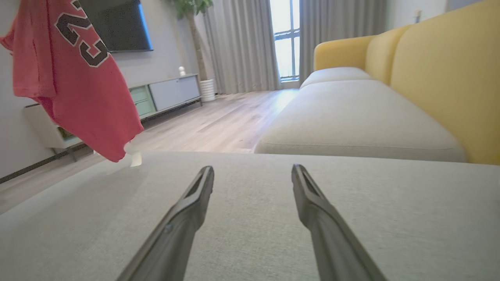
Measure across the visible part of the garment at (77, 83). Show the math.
Physical size ≈ 14.8 cm
Edges: (42, 105), (114, 61)
Size in the image = √((114 − 42)² + (105 − 61)²) = 84 px
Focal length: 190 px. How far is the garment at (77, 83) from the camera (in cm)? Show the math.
Distance = focal length × physical size ÷ size in the image = 190 × 14.8 ÷ 84 = 33.5 cm
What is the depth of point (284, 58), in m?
3.549
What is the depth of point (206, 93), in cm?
334.9
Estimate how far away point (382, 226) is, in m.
0.215
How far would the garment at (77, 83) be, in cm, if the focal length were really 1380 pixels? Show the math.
Distance = focal length × physical size ÷ size in the image = 1380 × 14.8 ÷ 84 = 243.1 cm
